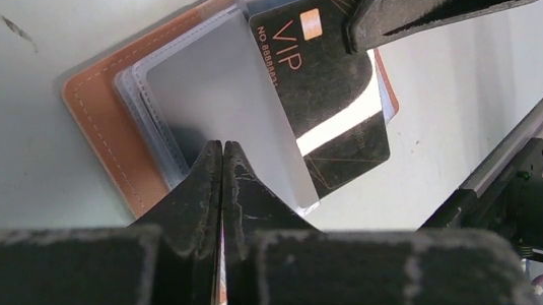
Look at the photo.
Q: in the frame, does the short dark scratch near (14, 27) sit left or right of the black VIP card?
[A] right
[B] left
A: B
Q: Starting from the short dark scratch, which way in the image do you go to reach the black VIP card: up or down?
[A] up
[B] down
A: B
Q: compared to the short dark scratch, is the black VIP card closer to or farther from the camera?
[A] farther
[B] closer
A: A
